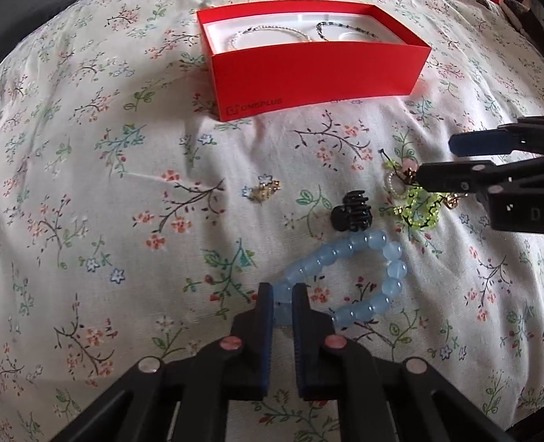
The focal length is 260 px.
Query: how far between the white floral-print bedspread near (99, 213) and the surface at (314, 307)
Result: About 0.146 m.
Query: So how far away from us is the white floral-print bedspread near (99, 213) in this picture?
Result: About 0.147 m.
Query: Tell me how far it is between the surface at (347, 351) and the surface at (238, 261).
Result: About 0.082 m.
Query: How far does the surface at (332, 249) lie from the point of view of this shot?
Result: About 0.144 m.
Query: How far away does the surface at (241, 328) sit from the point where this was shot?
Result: About 0.085 m.
